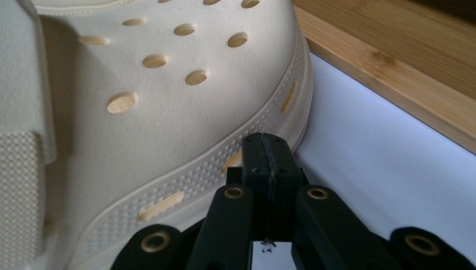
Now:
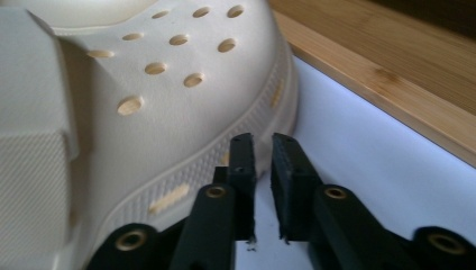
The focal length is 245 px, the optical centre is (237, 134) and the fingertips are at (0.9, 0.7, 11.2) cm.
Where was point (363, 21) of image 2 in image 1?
[360, 5]
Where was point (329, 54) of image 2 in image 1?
[326, 37]
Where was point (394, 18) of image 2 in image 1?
[393, 1]
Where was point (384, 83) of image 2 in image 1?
[380, 66]
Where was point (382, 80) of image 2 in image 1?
[378, 63]
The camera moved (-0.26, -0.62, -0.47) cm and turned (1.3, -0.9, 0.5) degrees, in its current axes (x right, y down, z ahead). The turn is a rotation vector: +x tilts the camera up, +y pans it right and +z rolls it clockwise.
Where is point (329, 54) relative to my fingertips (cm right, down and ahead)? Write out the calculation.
In image 1: (326, 37)
Lens distortion: small
With the camera's turn undone = (326, 37) rotated by (-1.3, 0.9, -0.5) degrees = (329, 42)
Shift in y = 42 − 54 = -12 px
Pixels from centre = 42 − 134 = -92 px
Depth = (focal length × move down − pixels from centre × move ahead) ÷ shift = (245 × (-0.62) − (-92) × (-0.47)) ÷ (-12) = (-151.9 − 43.24) ÷ (-12) = -195.14 ÷ (-12) = 16.3 cm
Right of the camera = (x − centre x) × depth ÷ focal length = (329 − 237) × 16.3 ÷ 245 = 6.1 cm
Down from the camera = (y − centre y) × depth ÷ focal length = (54 − 134) × 16.3 ÷ 245 = -5.3 cm
Offset = (right, down, depth) − fingertips = (6.1, -5.3, 16.3) − (0.9, 0.7, 11.2) = (5.2, -6.0, 5.1) cm
Between the fingers? no
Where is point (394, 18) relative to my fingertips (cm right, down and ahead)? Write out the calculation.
In image 1: (393, 1)
Lens distortion: small
With the camera's turn undone = (393, 1) rotated by (-1.3, 0.9, -0.5) degrees = (395, 5)
Shift in y = 5 − 18 = -13 px
Pixels from centre = 5 − 134 = -129 px
Depth = (focal length × move down − pixels from centre × move ahead) ÷ shift = (245 × (-0.62) − (-129) × (-0.47)) ÷ (-13) = (-151.9 − 60.63) ÷ (-13) = -212.53 ÷ (-13) = 16.3 cm
Right of the camera ≈ 10.5 cm
Down from the camera ≈ -7.9 cm
Offset = (right, down, depth) − fingertips = (10.5, -7.9, 16.3) − (0.9, 0.7, 11.2) = (9.6, -8.6, 5.1) cm
Between the fingers? no
